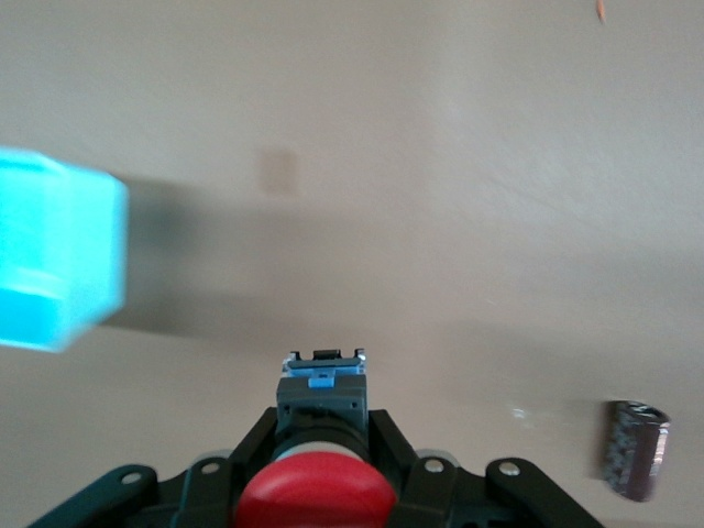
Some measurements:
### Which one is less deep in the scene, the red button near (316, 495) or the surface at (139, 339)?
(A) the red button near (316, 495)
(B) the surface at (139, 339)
(A)

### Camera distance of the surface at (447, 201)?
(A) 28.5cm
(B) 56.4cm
(A)

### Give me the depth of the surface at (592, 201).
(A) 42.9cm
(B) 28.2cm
(B)

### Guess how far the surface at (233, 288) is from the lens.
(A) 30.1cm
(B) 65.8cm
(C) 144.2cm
(A)

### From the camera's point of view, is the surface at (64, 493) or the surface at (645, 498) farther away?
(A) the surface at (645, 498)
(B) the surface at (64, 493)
(B)

